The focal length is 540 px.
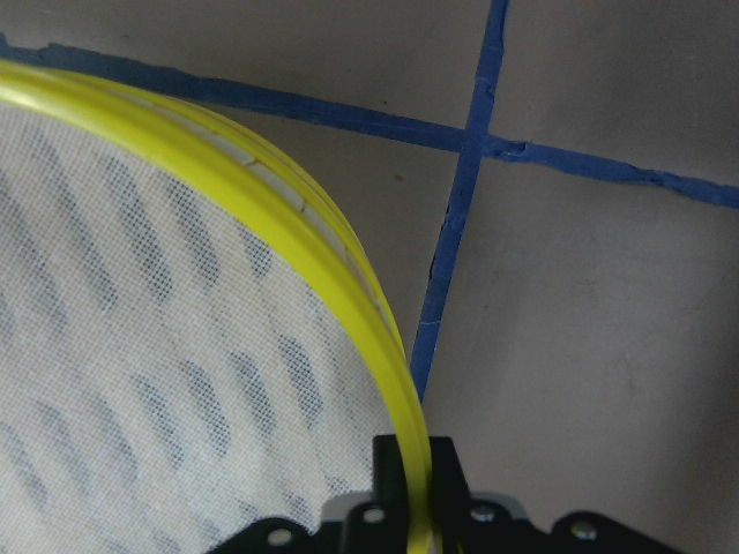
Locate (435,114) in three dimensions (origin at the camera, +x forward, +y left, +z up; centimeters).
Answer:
(22.7, -2.7, 6.9)

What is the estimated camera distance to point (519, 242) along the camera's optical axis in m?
0.246

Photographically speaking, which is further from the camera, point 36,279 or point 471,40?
point 471,40

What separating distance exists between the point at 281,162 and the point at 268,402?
73mm

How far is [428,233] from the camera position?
240 millimetres

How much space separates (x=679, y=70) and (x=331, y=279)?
20.4 centimetres

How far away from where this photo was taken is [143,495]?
0.169m

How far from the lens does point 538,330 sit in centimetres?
25.9

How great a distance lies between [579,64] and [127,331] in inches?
8.04

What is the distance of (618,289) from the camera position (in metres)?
0.258

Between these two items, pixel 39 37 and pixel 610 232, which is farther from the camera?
pixel 610 232

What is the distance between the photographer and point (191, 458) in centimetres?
16.6

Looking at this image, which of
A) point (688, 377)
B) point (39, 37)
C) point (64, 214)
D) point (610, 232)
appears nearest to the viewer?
point (64, 214)

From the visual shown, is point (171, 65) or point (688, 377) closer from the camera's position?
point (171, 65)

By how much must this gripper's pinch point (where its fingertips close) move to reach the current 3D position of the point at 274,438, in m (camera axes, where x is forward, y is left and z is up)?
(0.005, 0.042, 0.008)

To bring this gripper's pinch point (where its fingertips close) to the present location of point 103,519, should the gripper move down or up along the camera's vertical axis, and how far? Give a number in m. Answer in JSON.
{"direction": "down", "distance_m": 0.020}

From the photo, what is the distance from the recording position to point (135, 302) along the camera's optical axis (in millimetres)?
153

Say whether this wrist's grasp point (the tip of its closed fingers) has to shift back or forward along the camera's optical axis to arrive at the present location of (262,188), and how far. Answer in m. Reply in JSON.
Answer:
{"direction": "back", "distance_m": 0.044}

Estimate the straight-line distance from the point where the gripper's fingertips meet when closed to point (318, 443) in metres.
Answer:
0.029

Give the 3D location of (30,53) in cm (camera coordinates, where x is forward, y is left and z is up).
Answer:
(20.4, 13.0, 8.6)

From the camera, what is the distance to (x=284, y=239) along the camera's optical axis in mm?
115

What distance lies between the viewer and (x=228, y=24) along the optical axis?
20.9 cm

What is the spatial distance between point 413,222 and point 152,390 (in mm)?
128

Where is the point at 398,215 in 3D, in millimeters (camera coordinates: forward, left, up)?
(236, -12, 27)

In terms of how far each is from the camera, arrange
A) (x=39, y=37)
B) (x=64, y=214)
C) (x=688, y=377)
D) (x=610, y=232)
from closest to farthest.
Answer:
(x=64, y=214) < (x=39, y=37) < (x=610, y=232) < (x=688, y=377)

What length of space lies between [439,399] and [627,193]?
13.0 cm

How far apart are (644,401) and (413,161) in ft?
0.569
